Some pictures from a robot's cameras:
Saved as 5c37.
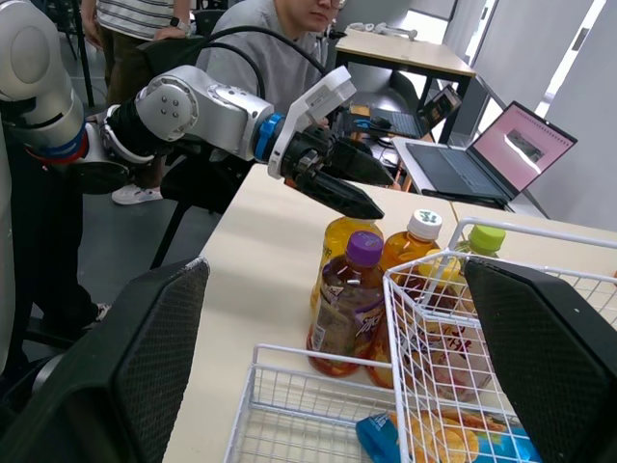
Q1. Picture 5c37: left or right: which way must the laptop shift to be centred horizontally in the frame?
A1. left

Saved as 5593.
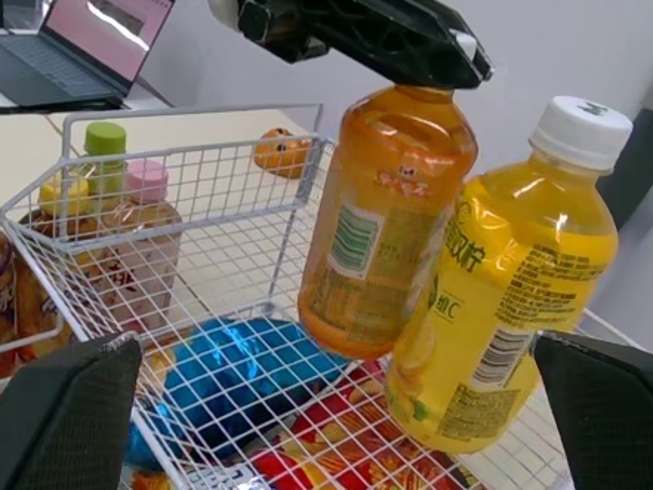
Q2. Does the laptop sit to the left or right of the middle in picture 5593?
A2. left

